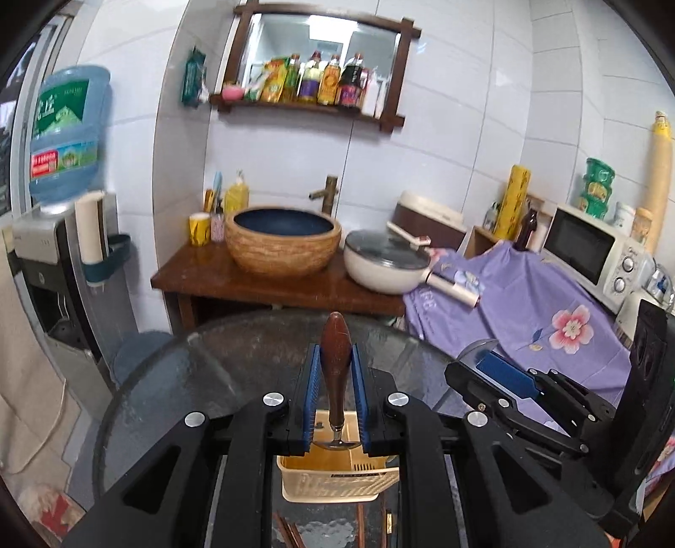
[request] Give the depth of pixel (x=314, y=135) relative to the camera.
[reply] 0.907 m
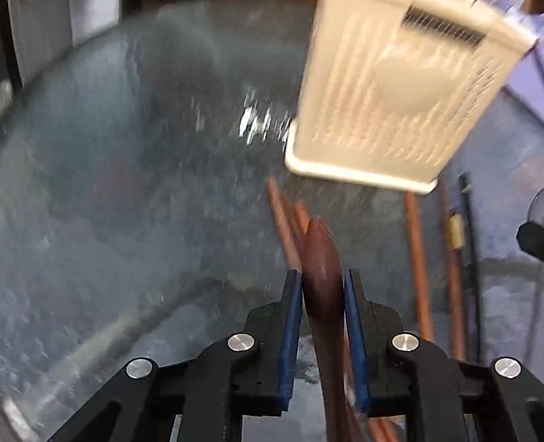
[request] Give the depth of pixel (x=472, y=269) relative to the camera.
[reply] 0.232 m
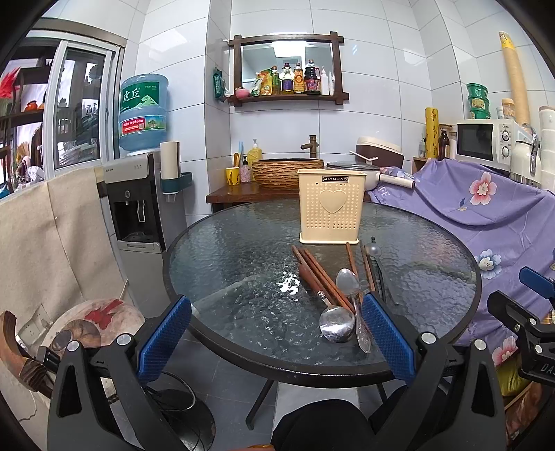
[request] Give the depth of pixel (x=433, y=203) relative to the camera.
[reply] 0.752 m
